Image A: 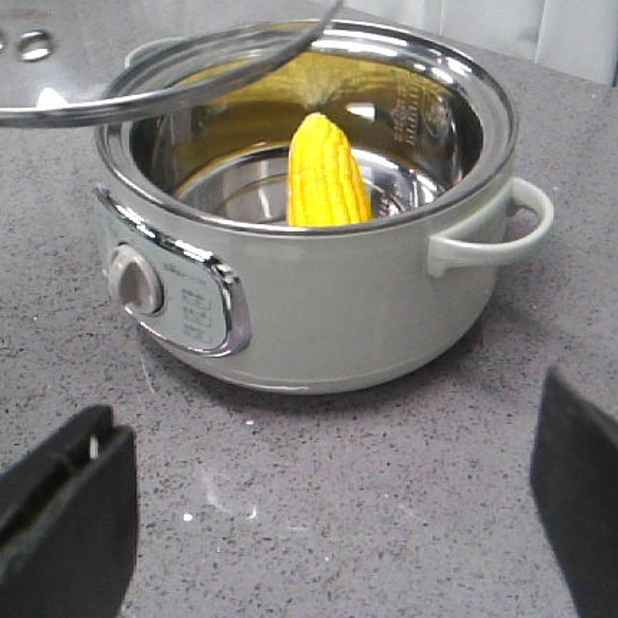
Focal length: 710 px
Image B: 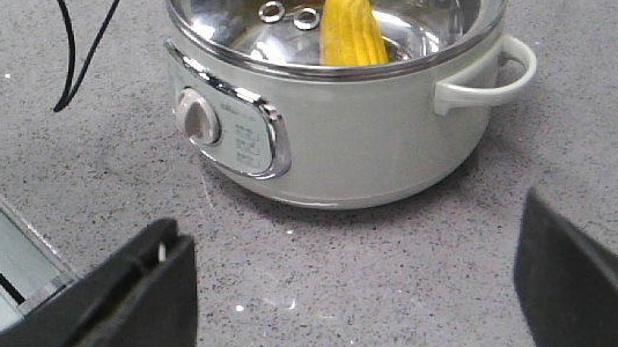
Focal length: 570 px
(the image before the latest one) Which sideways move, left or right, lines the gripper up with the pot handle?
Right.
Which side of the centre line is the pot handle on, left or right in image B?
Right.
